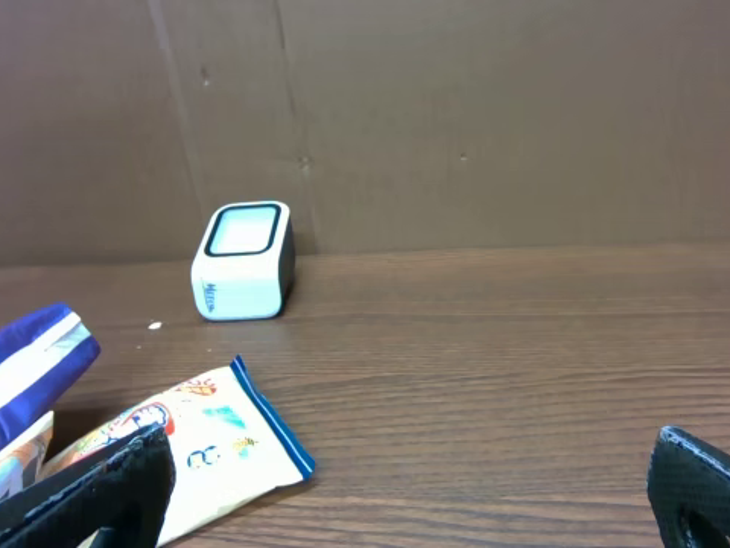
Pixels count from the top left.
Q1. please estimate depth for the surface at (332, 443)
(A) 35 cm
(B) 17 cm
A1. (A) 35 cm

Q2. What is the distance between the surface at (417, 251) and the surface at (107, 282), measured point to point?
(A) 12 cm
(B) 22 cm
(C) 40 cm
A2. (C) 40 cm

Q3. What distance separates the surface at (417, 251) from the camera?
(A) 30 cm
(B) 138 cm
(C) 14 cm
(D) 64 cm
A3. (D) 64 cm

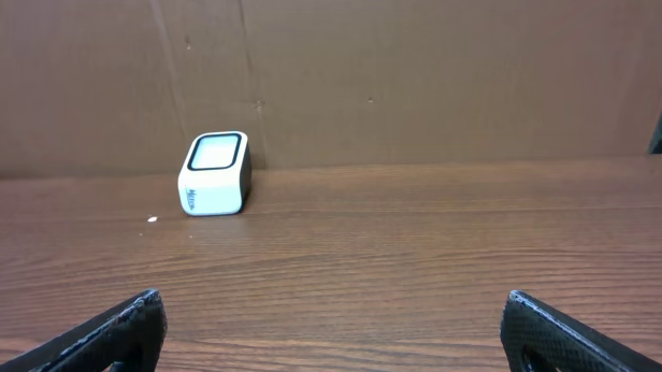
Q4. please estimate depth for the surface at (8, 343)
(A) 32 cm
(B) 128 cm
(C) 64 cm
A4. (A) 32 cm

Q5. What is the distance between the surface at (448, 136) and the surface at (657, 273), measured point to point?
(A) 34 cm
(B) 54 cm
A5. (A) 34 cm

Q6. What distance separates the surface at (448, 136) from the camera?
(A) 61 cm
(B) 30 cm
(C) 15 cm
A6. (A) 61 cm

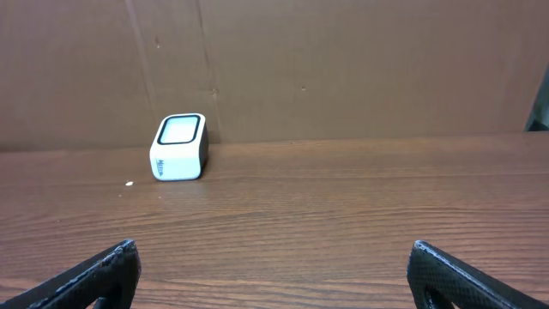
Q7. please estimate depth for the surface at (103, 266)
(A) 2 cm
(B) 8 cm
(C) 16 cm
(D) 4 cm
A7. (B) 8 cm

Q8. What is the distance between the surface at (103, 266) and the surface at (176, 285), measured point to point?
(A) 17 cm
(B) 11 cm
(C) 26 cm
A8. (C) 26 cm

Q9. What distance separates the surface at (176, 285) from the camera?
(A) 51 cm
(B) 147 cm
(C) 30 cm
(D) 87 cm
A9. (C) 30 cm

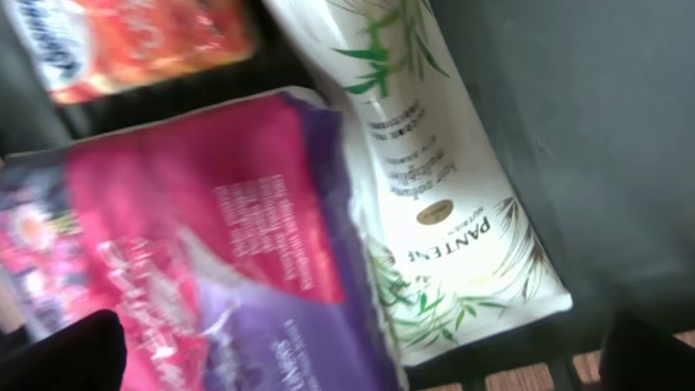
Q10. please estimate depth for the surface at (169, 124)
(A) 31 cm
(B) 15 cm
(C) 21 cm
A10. (B) 15 cm

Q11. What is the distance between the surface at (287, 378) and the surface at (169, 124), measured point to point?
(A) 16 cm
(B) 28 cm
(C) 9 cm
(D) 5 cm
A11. (C) 9 cm

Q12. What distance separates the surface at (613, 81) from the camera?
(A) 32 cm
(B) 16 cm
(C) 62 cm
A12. (B) 16 cm

